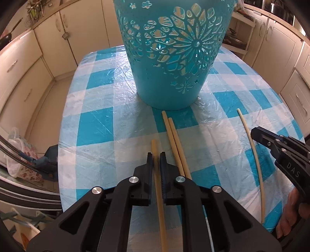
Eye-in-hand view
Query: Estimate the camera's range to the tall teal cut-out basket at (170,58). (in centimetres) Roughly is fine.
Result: 9 cm
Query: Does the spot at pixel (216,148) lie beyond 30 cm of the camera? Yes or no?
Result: no
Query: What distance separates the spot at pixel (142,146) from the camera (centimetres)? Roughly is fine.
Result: 14 cm
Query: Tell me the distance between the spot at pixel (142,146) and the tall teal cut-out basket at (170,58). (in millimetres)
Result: 101 mm
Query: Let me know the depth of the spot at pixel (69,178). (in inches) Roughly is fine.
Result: 4 in
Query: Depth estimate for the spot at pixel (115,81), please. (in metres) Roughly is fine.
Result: 0.20 m
